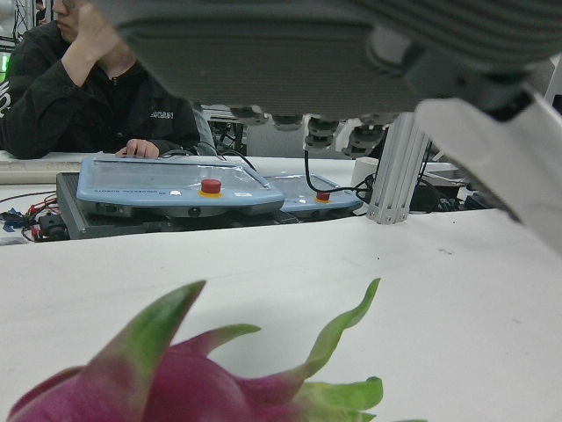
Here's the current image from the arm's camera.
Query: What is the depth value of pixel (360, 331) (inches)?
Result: Roughly 13.5 in from the viewpoint.
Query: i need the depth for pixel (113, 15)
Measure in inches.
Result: It's 3.1 in away.
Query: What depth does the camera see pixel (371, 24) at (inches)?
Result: Roughly 2.9 in.
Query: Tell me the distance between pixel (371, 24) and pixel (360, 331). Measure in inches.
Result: About 12.1 in apart.
